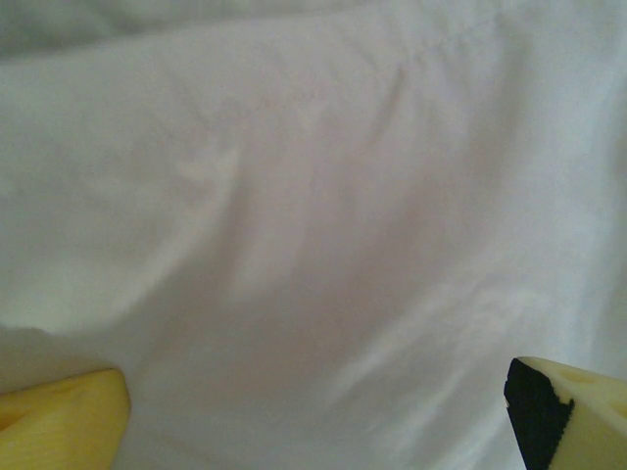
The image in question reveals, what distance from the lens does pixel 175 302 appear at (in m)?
0.10

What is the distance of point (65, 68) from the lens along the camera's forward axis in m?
0.09

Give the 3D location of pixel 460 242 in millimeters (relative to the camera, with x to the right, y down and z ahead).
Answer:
(56, 2, 142)

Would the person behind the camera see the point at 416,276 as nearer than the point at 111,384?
No

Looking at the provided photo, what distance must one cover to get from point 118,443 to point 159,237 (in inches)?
1.97

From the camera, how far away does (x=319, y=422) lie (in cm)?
12.2

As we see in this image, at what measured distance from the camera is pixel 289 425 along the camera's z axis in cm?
11.8

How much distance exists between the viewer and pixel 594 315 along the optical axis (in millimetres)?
180

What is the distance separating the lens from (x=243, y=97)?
105mm

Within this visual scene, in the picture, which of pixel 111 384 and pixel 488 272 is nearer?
pixel 111 384

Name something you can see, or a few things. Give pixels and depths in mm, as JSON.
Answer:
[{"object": "pale cloth", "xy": [313, 245], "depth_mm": 117}]

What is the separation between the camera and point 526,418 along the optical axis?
3.34 inches

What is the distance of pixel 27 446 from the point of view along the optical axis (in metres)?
0.06

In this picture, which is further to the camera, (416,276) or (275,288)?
(416,276)

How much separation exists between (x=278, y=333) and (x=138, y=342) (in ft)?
0.12

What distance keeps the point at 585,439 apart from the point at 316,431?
76 millimetres

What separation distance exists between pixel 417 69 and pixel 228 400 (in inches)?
4.73

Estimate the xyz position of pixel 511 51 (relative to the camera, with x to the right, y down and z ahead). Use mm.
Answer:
(78, -71, 146)
